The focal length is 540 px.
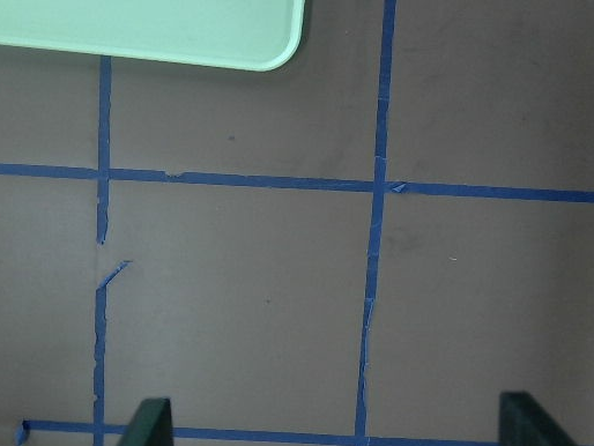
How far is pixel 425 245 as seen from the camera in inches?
18.93

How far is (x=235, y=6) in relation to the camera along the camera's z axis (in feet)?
1.48

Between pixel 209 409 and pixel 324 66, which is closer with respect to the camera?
pixel 324 66

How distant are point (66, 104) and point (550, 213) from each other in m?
0.44

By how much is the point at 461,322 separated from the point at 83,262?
0.34 metres

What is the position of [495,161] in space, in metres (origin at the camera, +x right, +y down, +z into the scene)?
(0.174, -0.054, 0.472)

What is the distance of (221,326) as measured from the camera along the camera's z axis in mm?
487

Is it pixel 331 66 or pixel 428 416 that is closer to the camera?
pixel 331 66

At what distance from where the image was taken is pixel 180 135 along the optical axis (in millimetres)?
466

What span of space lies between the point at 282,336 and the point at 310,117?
0.20m

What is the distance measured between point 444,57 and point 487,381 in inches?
11.62

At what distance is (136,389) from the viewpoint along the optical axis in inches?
19.41

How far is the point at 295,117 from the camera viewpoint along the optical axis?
465mm

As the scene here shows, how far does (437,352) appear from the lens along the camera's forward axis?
49.3cm

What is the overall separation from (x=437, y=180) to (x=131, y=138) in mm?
271

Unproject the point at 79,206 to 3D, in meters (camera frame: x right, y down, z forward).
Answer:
(-0.192, -0.015, 0.472)

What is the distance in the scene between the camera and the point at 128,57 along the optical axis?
17.92 inches

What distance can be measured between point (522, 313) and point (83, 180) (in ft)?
1.35

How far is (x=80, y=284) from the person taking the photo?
48.0 cm

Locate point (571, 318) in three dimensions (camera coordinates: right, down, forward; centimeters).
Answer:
(25.0, 8.7, 49.1)
